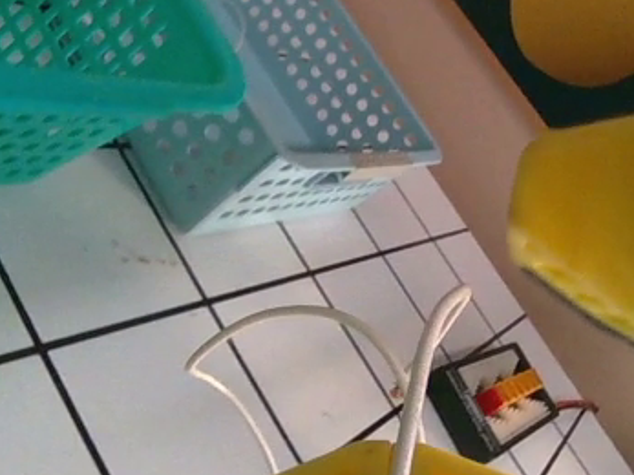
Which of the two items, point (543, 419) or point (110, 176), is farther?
point (543, 419)

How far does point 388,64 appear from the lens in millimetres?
814

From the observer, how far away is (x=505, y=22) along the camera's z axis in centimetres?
74.1

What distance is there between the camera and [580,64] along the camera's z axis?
70.6 centimetres

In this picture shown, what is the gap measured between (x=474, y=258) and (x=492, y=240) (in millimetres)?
108

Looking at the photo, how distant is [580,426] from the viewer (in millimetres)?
624

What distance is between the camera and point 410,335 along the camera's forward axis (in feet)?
1.66

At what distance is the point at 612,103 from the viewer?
2.272 feet

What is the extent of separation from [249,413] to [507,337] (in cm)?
33.7

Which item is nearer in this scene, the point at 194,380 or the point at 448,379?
the point at 194,380

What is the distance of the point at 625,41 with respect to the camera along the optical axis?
2.233 ft

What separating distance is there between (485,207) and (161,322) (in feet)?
1.64

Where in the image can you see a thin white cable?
[422,369]

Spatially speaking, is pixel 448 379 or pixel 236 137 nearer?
pixel 236 137

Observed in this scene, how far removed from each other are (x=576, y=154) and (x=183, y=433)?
0.23 meters

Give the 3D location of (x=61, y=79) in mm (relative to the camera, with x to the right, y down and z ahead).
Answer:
(-77, -48, 224)

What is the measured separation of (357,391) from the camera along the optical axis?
423 mm

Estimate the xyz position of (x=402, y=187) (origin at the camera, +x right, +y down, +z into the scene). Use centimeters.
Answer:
(7.8, -4.6, 64.9)
